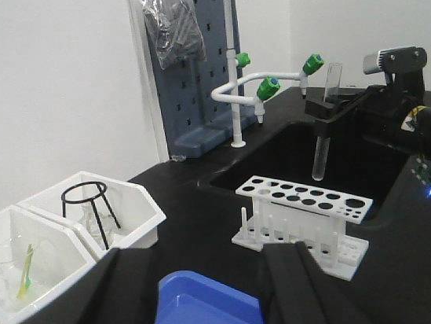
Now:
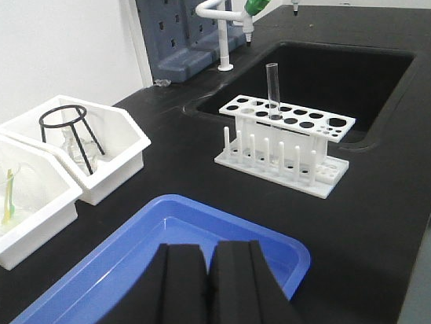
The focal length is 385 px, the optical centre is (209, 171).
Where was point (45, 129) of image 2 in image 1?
[67, 204]
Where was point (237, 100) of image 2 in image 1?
[252, 180]
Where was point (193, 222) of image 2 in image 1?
[208, 301]
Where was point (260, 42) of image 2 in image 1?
[271, 120]
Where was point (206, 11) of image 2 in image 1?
[221, 96]
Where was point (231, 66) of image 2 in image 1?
[244, 143]
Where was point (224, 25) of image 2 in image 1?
[237, 107]
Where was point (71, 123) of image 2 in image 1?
[92, 199]
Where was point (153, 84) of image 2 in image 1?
[169, 159]
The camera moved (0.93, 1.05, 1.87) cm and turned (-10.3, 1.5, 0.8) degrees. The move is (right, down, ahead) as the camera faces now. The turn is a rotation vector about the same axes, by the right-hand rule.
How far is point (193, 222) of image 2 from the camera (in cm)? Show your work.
Same point in image 1: (208, 301)
Lens distortion: small
Corrected for the turn = (208, 301) rotated by (10.3, -1.5, -0.8) degrees = (199, 228)
Disparity in x = 199 - 193 = 6 px, too small to triangulate
Depth ~ 59.0 cm
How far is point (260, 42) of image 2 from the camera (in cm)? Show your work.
Same point in image 1: (271, 120)
Lens distortion: small
Corrected for the turn = (271, 120) rotated by (10.3, -1.5, -0.8) degrees = (262, 47)
Disparity in y = 47 - 42 = 5 px, too small to triangulate
Depth ~ 125.4 cm
